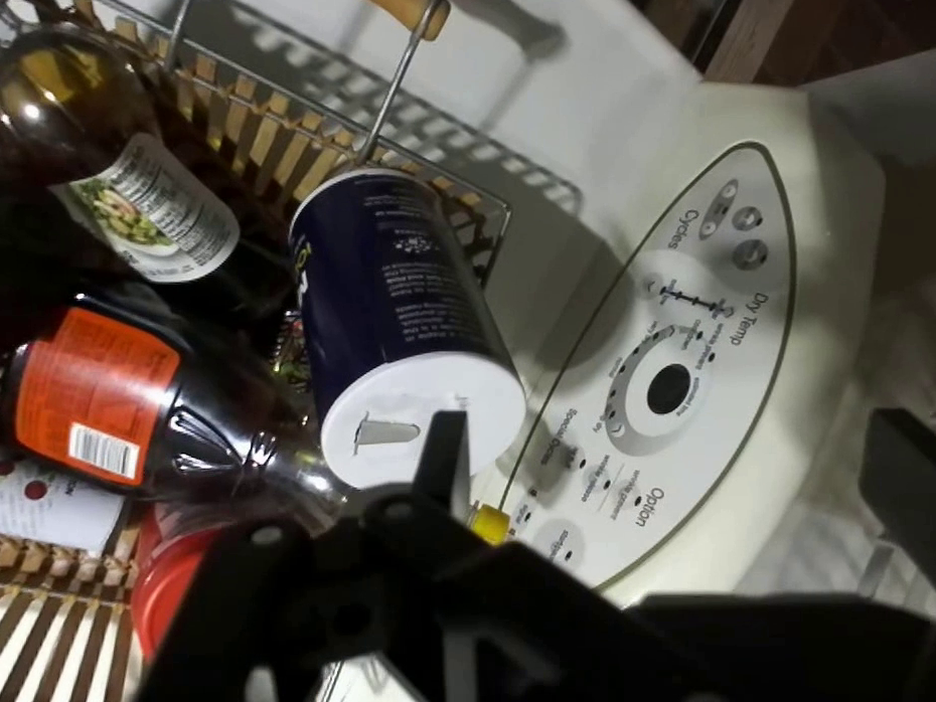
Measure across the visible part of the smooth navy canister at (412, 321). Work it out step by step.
Actual size ≈ 8.0 cm
Edges: (304, 338), (488, 310)
Apparent size = √((488 - 304)² + (338 - 310)²) = 186 px
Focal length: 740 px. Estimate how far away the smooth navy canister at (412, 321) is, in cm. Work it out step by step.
Distance = focal length · actual size / apparent size = 740 · 8.0 / 186 = 31.8 cm
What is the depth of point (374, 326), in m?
0.293
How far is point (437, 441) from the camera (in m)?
0.140
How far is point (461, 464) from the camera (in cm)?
13.6
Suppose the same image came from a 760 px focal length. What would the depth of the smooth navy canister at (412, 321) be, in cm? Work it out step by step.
Distance = focal length · actual size / apparent size = 760 · 8.0 / 186 = 32.7 cm
